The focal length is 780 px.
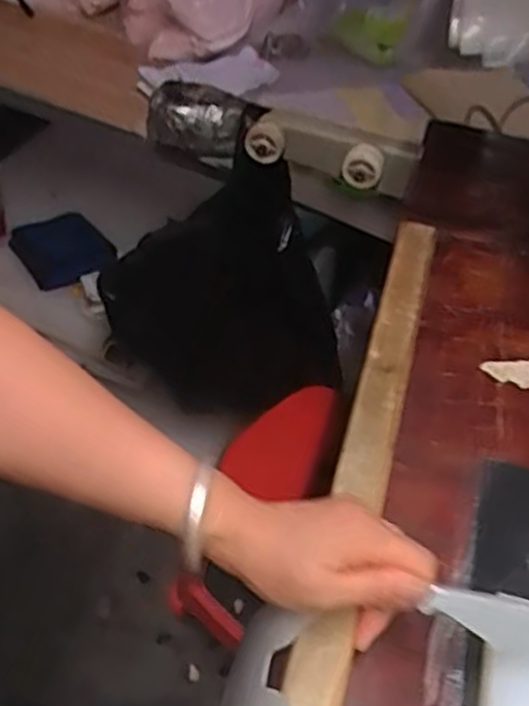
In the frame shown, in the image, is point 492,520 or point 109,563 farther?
point 109,563

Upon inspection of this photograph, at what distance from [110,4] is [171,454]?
3.320 ft

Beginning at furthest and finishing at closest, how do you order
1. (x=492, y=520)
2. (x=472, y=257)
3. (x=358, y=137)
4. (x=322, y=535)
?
(x=358, y=137) → (x=472, y=257) → (x=492, y=520) → (x=322, y=535)

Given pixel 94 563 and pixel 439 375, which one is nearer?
pixel 439 375

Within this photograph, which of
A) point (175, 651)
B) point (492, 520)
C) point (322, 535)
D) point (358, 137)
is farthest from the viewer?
point (175, 651)

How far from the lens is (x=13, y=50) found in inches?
46.64

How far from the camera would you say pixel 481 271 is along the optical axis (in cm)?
68.3

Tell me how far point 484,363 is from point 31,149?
121.6 cm

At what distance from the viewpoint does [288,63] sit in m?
1.18

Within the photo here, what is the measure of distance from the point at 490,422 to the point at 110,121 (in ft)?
2.57

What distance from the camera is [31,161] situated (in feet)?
5.17

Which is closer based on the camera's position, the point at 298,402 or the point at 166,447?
the point at 166,447

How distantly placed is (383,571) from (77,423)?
179 millimetres

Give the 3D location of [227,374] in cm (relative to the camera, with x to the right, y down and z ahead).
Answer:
(-5.5, 3.3, 116.8)

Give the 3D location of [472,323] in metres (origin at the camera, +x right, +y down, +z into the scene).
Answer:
(0.172, -0.024, 0.643)

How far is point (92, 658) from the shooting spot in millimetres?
1258

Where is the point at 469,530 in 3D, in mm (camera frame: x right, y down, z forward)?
(134, 116, 501)

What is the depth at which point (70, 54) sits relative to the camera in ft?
3.95

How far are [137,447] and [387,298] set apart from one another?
0.28 meters

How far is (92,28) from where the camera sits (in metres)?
1.24

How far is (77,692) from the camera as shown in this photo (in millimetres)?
1210

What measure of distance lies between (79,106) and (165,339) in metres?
0.35

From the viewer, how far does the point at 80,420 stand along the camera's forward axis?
1.339 ft
